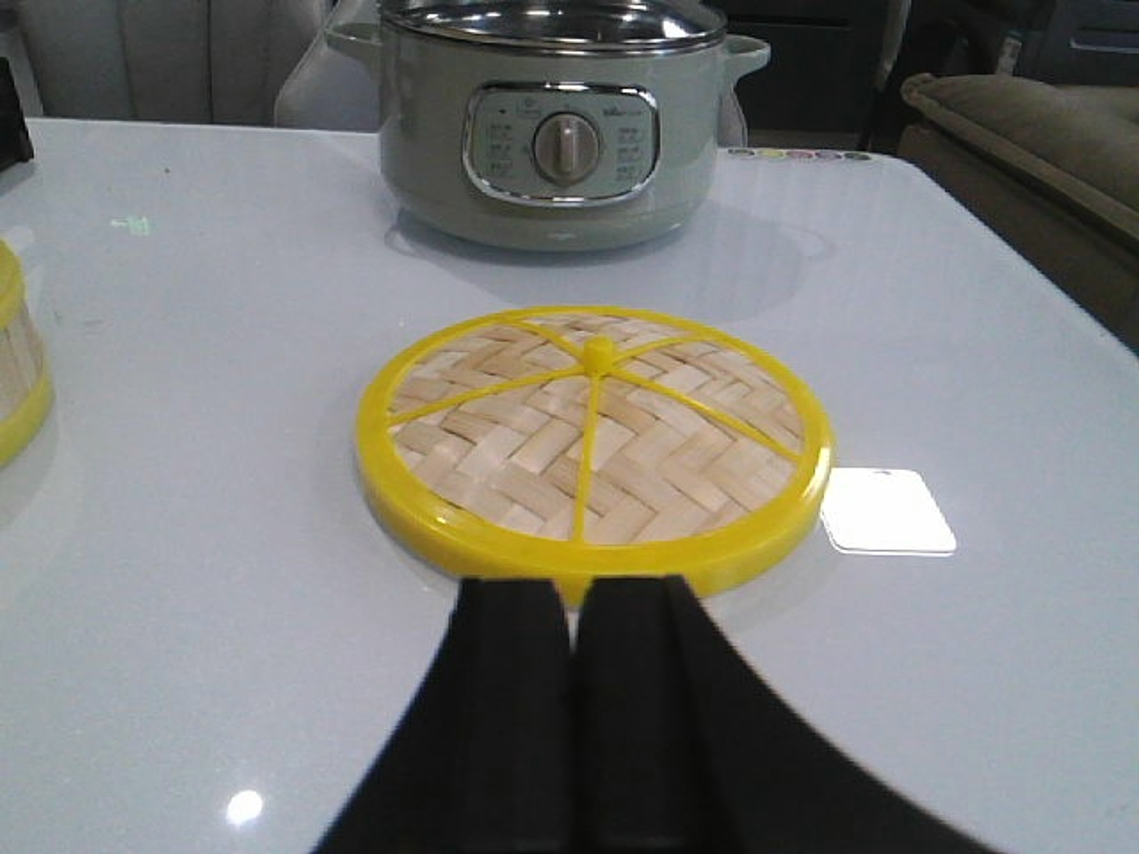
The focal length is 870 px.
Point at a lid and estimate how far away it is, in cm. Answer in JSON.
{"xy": [572, 445], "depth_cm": 36.1}
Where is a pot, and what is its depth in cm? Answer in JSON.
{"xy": [547, 123], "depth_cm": 52.1}
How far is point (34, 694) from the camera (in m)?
0.285
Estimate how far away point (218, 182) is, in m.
0.692
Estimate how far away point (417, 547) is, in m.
0.345
